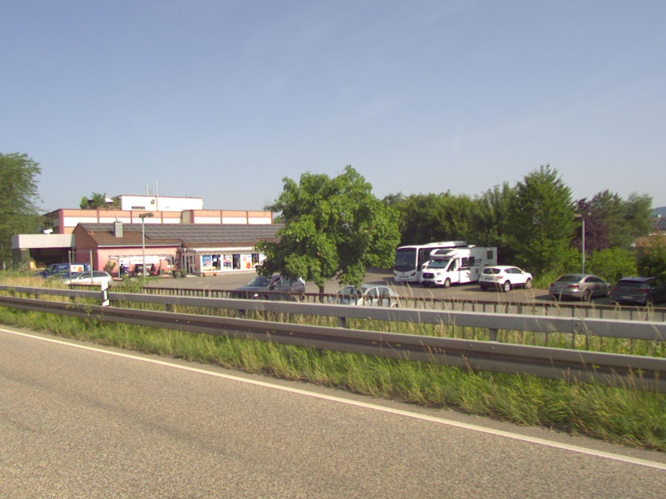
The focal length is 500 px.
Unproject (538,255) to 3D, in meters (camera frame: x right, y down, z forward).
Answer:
(13.93, 0.40, 36.19)

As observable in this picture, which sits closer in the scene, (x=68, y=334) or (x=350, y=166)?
(x=68, y=334)

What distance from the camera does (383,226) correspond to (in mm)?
17194

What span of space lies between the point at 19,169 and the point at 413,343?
64392mm

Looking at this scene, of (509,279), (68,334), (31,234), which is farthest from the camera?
(31,234)

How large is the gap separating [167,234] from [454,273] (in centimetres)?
3528

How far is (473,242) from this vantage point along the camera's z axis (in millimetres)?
46163

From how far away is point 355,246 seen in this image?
56.2ft

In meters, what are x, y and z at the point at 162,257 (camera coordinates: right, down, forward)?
(-17.79, 0.79, 50.78)

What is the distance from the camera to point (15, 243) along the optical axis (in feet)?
180

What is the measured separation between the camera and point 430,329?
5964 mm

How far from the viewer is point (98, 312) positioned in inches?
397

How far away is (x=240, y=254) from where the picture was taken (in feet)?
184

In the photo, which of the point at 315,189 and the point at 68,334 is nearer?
the point at 68,334

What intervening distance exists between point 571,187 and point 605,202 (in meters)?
50.2

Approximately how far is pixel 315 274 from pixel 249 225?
184ft

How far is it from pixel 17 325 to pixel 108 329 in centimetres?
412

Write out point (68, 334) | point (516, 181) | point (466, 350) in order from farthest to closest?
point (516, 181)
point (466, 350)
point (68, 334)

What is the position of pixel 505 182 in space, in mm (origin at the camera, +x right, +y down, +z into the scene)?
(14144, -5403, 43626)

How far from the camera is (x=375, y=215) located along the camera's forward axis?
17.7 m

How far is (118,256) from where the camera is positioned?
51.8 meters

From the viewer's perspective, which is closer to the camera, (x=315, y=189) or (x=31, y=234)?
(x=315, y=189)

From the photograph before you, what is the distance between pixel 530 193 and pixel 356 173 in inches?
842
